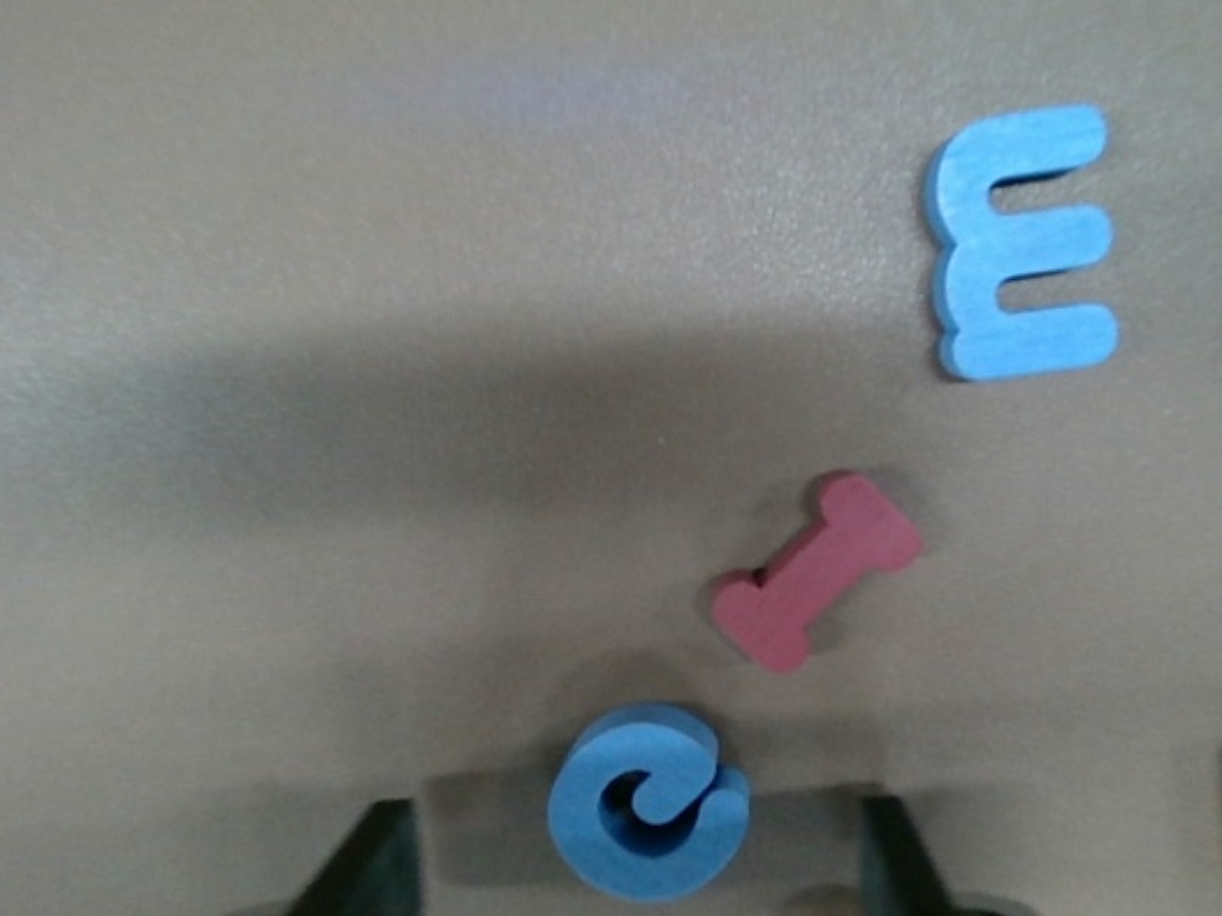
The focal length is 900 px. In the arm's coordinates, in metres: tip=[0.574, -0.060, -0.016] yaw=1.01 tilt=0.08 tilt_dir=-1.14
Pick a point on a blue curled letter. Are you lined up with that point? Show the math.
Blue curled letter: pixel (650, 817)
Where the gripper would land: (639, 824)
Error right in the image ≈ 0.005 m
Error up in the image ≈ 0.011 m
Image right, in the arm's axes = (cos(yaw), sin(yaw)) = (cos(1.01), sin(1.01)) = (0.532, 0.847)
Image up, in the arm's axes = (-sin(yaw), cos(yaw)) = (-0.847, 0.532)
Move = error right · image right + error up · image up = 0.005 · (0.532, 0.847) + 0.011 · (-0.847, 0.532) = (-0.007, 0.010) m
New position = tip + move = (0.574, -0.060) + (-0.007, 0.010) = (0.567, -0.050) m
Length of the move = √((-0.007)² + 0.010²) = 0.012 m
Lined up (within 0.02 m)? 0.012 < 0.02, so yes
